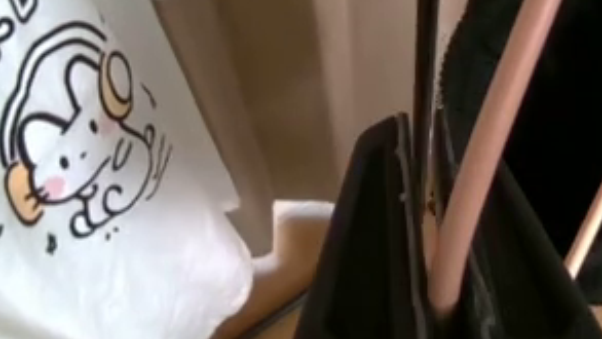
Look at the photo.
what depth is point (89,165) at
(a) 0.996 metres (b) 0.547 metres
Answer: b
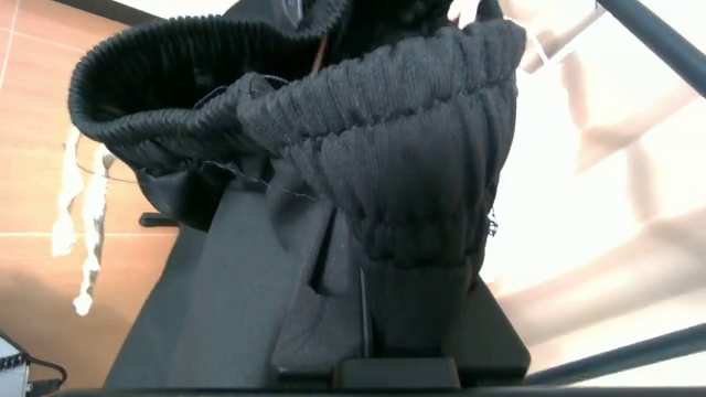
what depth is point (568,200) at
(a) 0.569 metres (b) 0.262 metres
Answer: a
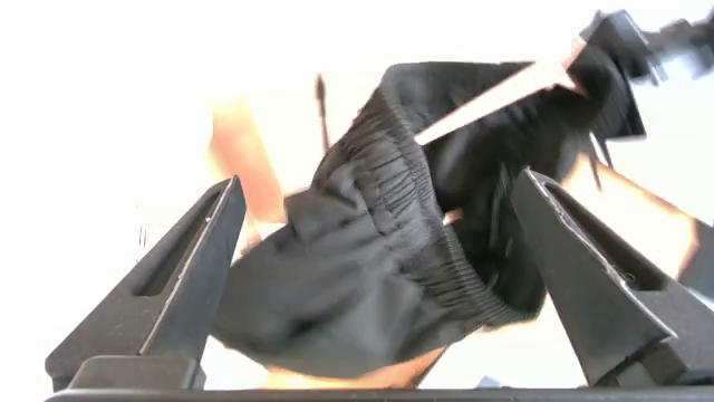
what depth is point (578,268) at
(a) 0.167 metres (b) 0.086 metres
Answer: b
